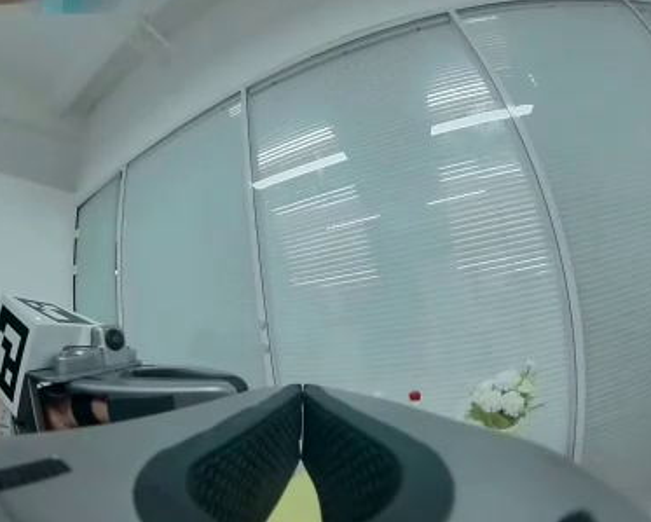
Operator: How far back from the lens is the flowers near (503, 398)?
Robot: 393 mm
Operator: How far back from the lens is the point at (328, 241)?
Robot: 1005 mm
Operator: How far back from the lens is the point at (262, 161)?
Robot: 1145 mm
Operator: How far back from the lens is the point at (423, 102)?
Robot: 933 mm
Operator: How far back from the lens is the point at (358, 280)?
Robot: 954 mm
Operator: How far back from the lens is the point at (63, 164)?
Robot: 1761 mm
